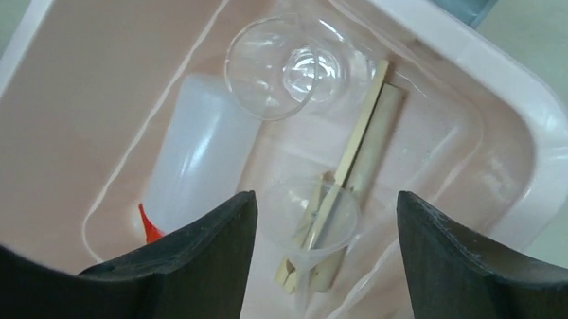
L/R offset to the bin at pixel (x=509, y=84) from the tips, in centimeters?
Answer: 5.6 centimetres right
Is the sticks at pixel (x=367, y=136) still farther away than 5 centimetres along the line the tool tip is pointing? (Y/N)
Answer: Y
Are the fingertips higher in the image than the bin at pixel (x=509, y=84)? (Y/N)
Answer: N
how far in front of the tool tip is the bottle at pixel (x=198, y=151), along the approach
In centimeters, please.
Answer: Approximately 9.8 centimetres
